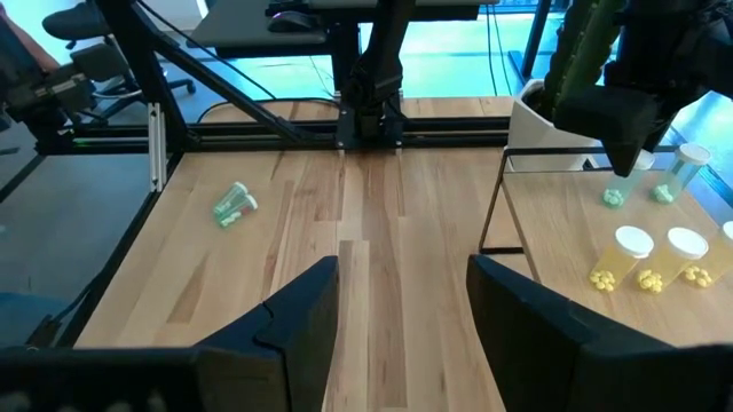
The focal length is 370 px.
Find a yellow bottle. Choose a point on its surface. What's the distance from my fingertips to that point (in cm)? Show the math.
Where the fingertips would meet: pixel (409, 268), depth: about 10.9 cm
Yellow bottle: pixel (632, 246), depth: about 27.9 cm
Forward = object depth - fingertip depth = 27.9 - 10.9 = 17.0 cm
Right of the fingertips: about 18.6 cm
Down from the fingertips: about 1.3 cm
Total distance = sqrt(forward^2 + right^2 + down^2) = sqrt(17.0^2 + 18.6^2 + 1.3^2) = 25.2 cm
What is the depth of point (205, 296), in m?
0.489
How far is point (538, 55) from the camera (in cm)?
266.8
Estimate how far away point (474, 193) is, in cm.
61.4
